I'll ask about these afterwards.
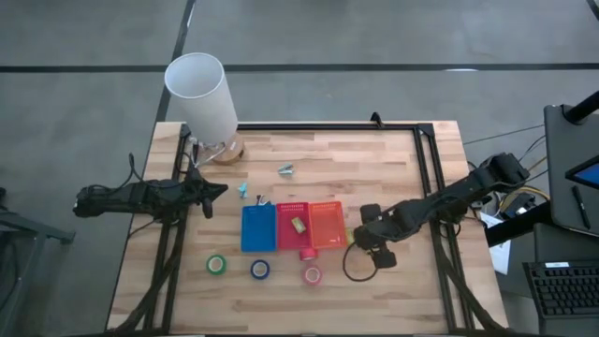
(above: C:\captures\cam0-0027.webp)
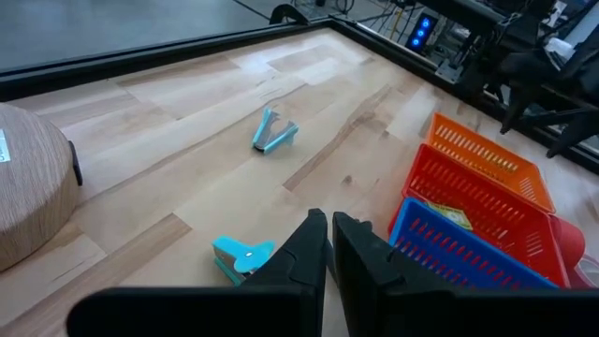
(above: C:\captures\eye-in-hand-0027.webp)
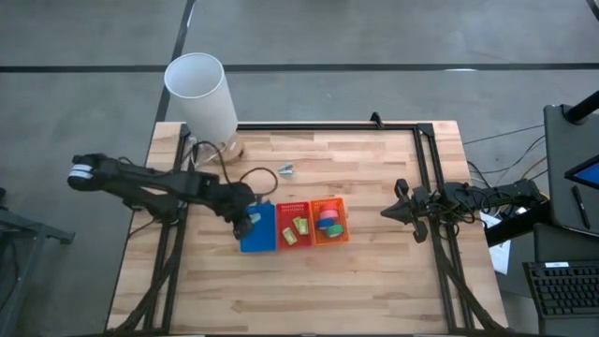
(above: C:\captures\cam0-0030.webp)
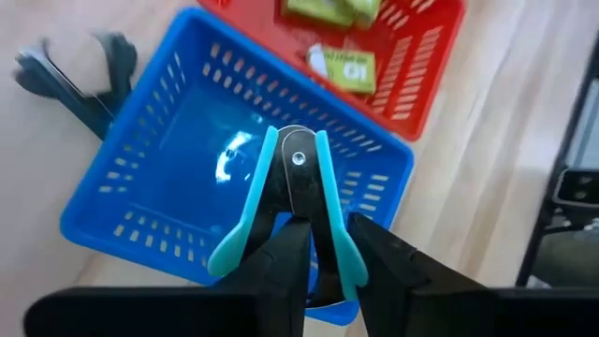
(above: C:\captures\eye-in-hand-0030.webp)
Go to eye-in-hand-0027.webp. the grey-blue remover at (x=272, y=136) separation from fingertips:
0.259 metres.
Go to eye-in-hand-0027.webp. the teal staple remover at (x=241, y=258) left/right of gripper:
Left.
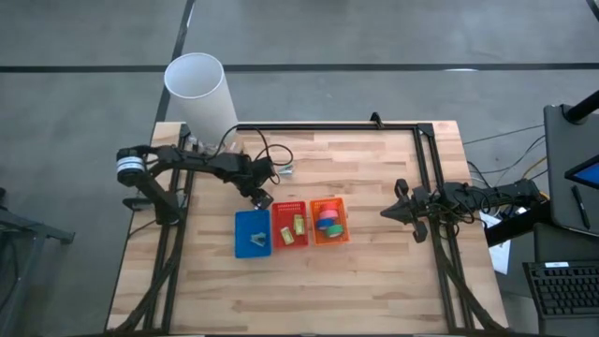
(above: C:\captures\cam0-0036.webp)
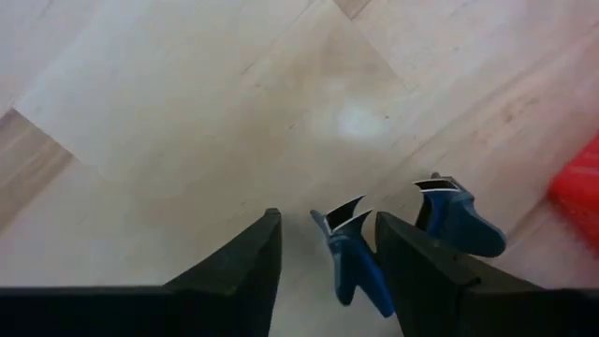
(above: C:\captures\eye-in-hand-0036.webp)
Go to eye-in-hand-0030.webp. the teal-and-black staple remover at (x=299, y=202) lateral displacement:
Left by 0.011 metres.
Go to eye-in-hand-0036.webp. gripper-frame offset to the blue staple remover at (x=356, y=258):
Right by 0.009 metres / down by 0.011 metres / back by 0.005 metres.
